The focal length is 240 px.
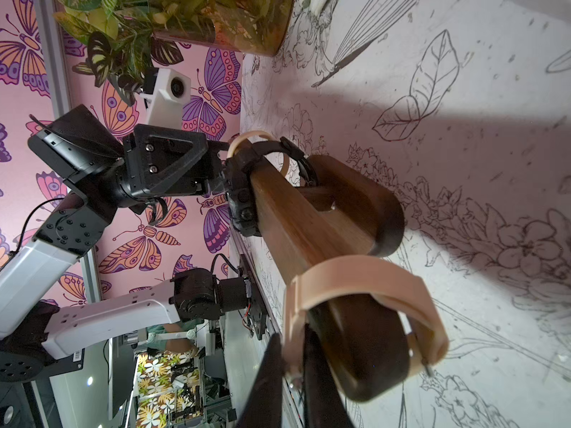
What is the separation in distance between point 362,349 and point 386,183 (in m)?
0.127

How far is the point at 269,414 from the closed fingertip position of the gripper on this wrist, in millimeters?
36

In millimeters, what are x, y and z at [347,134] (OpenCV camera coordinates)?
(54, -66, 210)

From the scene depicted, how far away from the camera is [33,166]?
586mm

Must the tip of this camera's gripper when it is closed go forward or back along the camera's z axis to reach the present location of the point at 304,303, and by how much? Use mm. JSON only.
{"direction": "back", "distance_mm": 18}

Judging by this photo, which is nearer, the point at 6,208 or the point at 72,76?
the point at 72,76

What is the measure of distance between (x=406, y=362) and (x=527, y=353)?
0.243 ft

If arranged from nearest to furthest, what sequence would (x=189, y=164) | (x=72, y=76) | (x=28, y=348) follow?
(x=189, y=164) < (x=28, y=348) < (x=72, y=76)

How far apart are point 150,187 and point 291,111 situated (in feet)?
0.626

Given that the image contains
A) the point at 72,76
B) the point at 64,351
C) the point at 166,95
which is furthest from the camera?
the point at 72,76

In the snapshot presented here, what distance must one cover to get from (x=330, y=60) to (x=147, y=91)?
0.214 m

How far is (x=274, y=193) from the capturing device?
137 millimetres

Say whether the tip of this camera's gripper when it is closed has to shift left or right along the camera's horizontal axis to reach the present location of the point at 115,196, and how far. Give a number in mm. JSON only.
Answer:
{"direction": "left", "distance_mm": 225}

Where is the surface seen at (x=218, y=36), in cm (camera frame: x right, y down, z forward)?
(-8.9, -22.3, 32.3)

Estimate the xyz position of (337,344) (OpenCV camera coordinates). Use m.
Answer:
(0.016, 0.037, 0.074)

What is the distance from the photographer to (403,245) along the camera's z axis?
0.517 feet

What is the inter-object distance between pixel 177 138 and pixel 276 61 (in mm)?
215

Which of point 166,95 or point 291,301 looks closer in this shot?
point 291,301

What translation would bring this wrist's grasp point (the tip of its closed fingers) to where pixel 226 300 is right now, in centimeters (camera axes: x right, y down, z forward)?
(-12.2, 11.5, 40.2)

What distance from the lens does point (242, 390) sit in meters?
0.667

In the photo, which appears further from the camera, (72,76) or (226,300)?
(72,76)

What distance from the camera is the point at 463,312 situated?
0.407ft

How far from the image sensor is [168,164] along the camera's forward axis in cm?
25.9

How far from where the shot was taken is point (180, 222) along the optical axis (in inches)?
29.50

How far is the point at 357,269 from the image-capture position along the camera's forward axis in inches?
2.97

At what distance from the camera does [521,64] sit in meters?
0.097

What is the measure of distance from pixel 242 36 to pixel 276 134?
0.424ft
